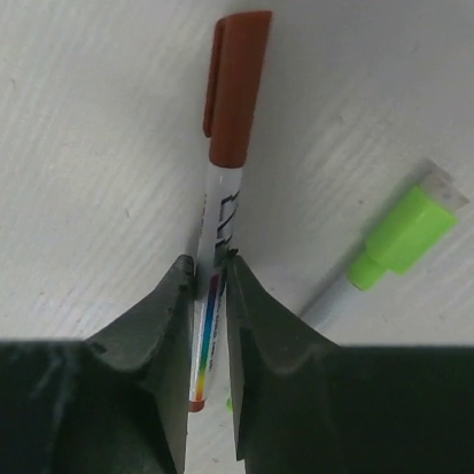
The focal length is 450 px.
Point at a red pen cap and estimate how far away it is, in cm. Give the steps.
Location: (240, 36)
Opposite edges: (218, 165), (245, 12)
Apparent size = sqrt((245 - 218)^2 + (165 - 12)^2) = 155 px
True size: about 4.1 cm
Distance = focal length * true size / apparent size = 450 * 4.1 / 155 = 11.9 cm
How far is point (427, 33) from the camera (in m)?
0.117
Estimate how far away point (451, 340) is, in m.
0.156
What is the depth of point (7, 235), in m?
0.155
